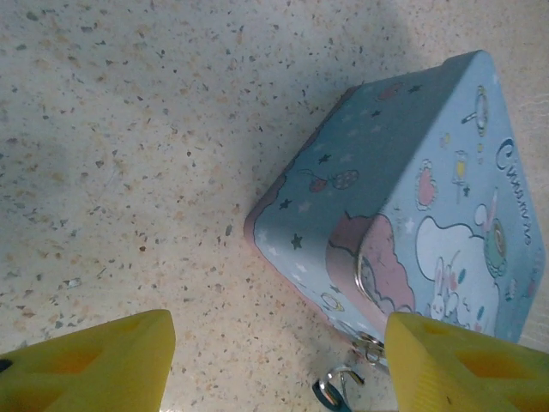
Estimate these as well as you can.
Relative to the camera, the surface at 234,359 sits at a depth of 173 millimetres.
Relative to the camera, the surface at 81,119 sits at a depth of 123 millimetres.
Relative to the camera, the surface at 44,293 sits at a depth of 121 millimetres.
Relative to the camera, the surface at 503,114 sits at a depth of 167 millimetres.
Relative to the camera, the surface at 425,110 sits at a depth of 140 millimetres.
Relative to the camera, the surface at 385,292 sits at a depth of 119 millimetres.
